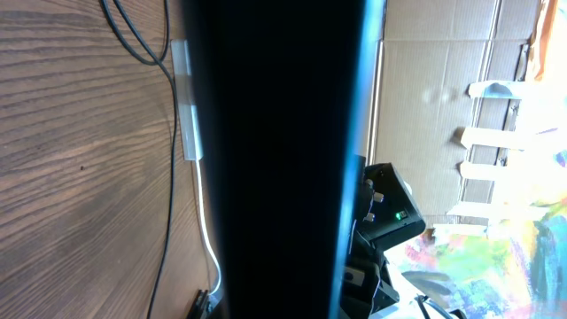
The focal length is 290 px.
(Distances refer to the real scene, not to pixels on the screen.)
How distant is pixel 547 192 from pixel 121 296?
48.88 inches

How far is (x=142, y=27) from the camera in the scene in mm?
370

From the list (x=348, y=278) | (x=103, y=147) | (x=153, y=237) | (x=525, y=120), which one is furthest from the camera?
(x=525, y=120)

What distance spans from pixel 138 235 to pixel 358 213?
1.018ft

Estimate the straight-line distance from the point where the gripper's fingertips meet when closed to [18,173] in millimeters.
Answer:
226

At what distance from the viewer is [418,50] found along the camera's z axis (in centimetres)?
83.4

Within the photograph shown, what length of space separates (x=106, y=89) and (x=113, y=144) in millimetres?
60

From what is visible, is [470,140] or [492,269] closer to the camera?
[470,140]

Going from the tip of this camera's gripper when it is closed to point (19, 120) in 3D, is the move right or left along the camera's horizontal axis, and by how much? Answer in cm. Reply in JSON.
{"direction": "left", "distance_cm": 19.3}

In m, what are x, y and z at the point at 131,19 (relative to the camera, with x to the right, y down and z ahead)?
(-0.185, -0.171, 0.345)

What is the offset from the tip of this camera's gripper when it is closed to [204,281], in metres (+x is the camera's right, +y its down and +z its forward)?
(-0.173, 0.230, 0.529)

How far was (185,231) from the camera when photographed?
0.520 m

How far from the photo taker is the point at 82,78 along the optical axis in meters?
0.269

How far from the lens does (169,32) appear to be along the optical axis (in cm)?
44.2

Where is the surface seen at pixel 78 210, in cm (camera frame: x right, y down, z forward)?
(-19.2, 4.7, 26.6)

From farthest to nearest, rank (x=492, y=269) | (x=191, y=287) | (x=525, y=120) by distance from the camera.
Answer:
1. (x=492, y=269)
2. (x=525, y=120)
3. (x=191, y=287)

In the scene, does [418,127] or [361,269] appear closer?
[361,269]

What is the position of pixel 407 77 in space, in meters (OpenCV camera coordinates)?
(0.371, -0.248, 0.860)

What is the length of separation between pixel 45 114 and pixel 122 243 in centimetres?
16.9

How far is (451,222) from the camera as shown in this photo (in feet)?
3.297

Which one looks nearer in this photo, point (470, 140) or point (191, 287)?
point (191, 287)

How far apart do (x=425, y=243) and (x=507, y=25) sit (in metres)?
0.729

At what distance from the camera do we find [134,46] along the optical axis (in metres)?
0.351

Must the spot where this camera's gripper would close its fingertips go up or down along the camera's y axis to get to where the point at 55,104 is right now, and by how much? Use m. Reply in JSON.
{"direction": "up", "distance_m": 0.081}

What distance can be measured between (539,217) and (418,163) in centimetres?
48.3

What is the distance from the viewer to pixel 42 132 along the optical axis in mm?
228

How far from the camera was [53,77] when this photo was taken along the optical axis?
23.7cm
